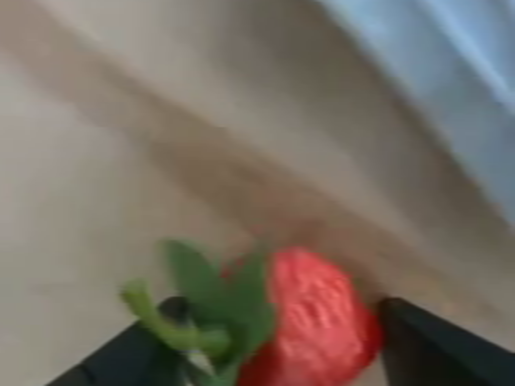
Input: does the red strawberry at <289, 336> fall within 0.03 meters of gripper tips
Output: yes
